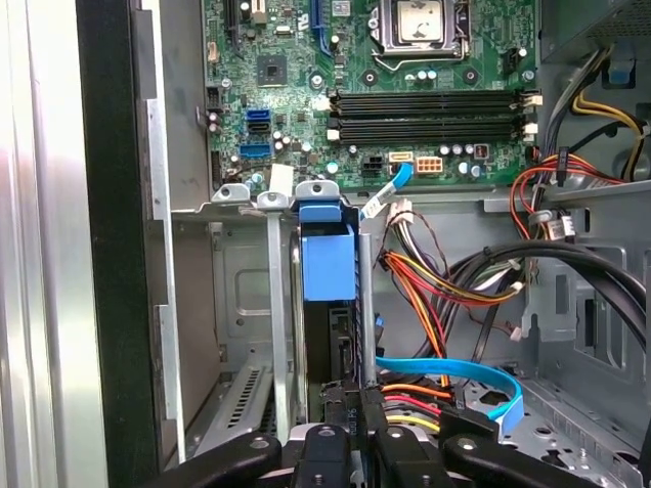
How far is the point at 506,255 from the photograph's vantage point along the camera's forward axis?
10.35 inches

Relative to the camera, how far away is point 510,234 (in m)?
0.32

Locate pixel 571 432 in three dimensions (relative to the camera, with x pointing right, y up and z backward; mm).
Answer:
(138, -105, -223)

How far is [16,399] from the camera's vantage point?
323mm

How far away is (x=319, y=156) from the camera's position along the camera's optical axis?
0.30 meters

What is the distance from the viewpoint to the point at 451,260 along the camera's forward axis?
32.2 cm

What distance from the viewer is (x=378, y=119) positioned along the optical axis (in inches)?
11.92

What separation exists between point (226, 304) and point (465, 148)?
8.61 inches

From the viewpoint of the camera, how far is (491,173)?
1.014ft

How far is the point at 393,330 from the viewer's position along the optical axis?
12.71 inches

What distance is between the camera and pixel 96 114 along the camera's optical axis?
0.475 ft

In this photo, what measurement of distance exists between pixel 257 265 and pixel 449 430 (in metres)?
0.22

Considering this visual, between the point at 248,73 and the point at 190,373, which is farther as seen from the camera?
the point at 248,73

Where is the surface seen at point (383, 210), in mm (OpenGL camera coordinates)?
(45, 26, -315)

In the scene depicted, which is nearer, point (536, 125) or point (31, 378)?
point (536, 125)

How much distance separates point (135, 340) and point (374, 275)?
0.20m

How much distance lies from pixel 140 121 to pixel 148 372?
0.305ft

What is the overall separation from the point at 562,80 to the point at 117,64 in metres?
0.32

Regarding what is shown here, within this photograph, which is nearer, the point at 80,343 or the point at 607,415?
the point at 607,415

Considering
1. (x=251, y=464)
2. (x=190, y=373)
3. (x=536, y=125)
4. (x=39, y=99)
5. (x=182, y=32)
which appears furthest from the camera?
(x=39, y=99)

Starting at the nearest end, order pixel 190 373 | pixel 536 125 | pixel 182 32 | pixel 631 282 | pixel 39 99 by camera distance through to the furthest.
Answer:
pixel 631 282
pixel 190 373
pixel 182 32
pixel 536 125
pixel 39 99

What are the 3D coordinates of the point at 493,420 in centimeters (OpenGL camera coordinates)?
(5.3, -5.5, -12.5)

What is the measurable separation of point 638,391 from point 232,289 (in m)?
0.27
